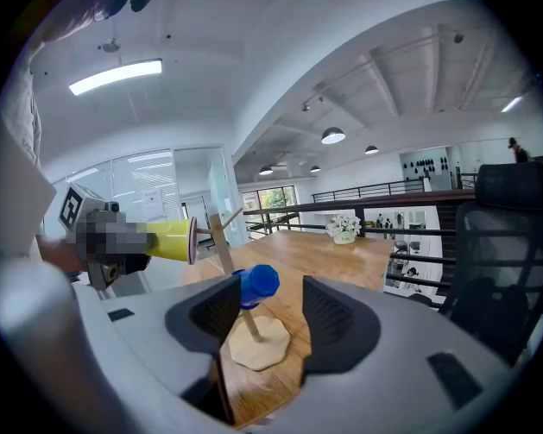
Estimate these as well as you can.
How far does the spot at pixel (377, 132) sit from the blue cup at (256, 285)? Tell me briefly.
It comes to 22.0 ft.

How far does the spot at pixel (300, 242) sit from the spot at pixel (318, 147)? Tell me briefly.
It comes to 20.8 ft.

How far does the spot at pixel (192, 267) sit from the spot at pixel (217, 172)? Tell me briefly.
It comes to 7.8 ft.

How far does the spot at pixel (345, 254) sit from the spot at pixel (247, 173)? Tell me briefly.
It comes to 18.1 ft.

Is the spot at pixel (318, 147) nearer to the camera than the blue cup at (256, 285), or the other way round? Tell me briefly.
The blue cup at (256, 285) is nearer.

Could you figure out which of the spot at pixel (300, 242) and the spot at pixel (345, 254) is farther away? Tell me briefly.
Looks like the spot at pixel (300, 242).

